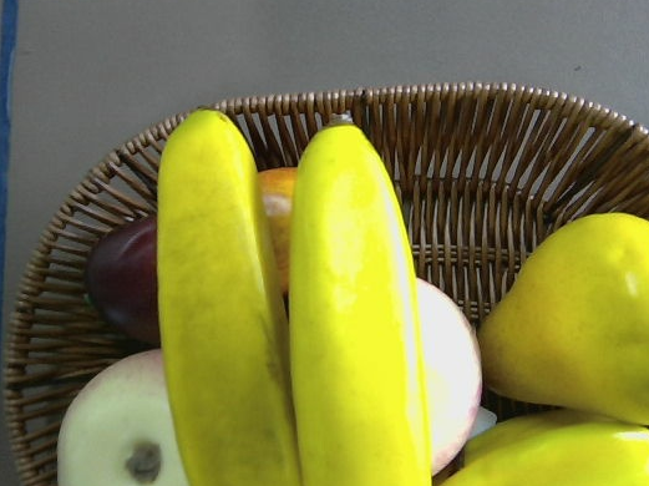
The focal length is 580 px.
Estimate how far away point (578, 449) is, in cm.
20.0
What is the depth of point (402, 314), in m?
0.168
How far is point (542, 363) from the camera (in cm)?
21.1
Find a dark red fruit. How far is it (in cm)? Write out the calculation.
Pixel: (122, 262)
Edge pixels: (120, 227), (123, 333)
Span in the image = √((123 - 120)² + (333 - 227)²) = 106 px
Real span ≈ 4.3 cm
Depth = focal length × real span / span in the image = 580 × 4.3 / 106 = 23.5 cm
